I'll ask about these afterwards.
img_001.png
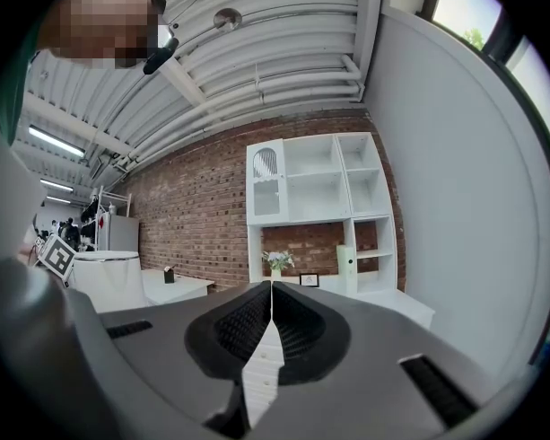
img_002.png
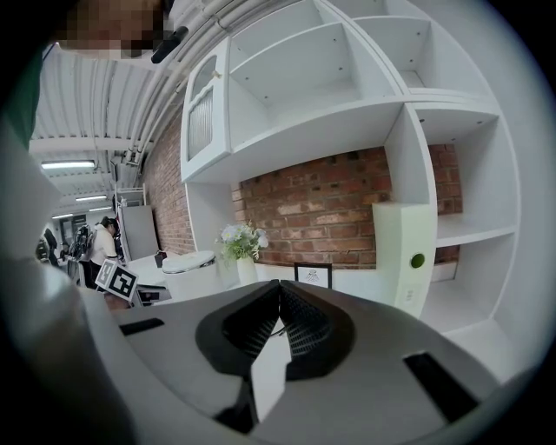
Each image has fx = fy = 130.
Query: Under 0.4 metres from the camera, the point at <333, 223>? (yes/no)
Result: no
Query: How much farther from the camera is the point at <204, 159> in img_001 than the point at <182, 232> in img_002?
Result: 0.33 metres
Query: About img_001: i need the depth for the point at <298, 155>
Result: 1.18 metres
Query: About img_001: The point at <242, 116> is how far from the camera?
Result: 1.34 metres
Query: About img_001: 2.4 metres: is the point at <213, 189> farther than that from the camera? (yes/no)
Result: no
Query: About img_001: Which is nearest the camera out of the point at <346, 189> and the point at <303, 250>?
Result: the point at <346, 189>
